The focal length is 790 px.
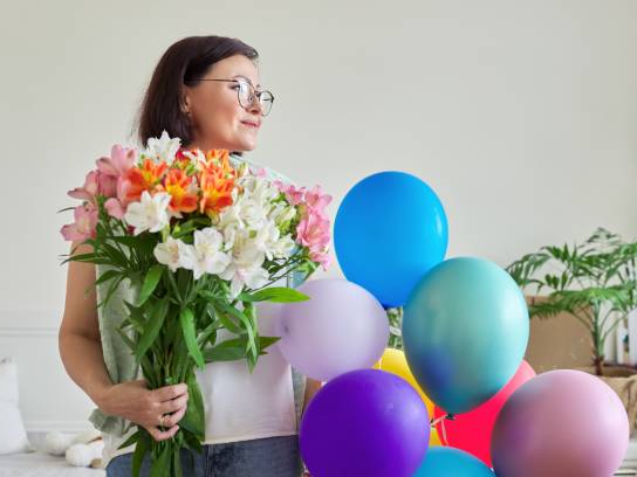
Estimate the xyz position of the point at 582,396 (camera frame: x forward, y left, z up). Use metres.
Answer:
(1.20, -0.40, -0.24)

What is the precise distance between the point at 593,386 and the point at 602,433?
7 cm

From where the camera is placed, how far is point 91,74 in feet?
10.8

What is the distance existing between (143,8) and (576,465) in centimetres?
276

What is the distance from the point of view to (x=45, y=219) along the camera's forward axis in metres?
3.27

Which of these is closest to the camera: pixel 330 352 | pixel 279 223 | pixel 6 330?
pixel 279 223

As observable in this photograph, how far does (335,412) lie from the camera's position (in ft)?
3.67

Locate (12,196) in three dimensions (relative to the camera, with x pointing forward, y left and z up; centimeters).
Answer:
(327, 128, 17)

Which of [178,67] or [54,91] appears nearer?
[178,67]

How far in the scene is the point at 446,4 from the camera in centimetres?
348

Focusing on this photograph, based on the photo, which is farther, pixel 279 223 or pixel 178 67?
pixel 178 67

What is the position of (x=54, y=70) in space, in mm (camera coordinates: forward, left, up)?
(3285, 1106, 704)

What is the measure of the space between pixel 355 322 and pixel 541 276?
239 centimetres

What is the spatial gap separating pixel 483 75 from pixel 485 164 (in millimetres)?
394

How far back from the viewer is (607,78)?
3557 mm

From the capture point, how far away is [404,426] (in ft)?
3.66

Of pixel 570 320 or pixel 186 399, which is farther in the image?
pixel 570 320

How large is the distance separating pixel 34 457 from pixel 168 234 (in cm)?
233

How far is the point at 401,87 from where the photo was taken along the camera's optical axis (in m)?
3.45

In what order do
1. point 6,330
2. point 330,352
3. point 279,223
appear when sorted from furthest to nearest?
point 6,330 → point 330,352 → point 279,223

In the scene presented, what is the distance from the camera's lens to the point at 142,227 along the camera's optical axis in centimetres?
91

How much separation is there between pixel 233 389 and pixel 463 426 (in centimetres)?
45

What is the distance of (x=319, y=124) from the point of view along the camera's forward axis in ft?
11.2
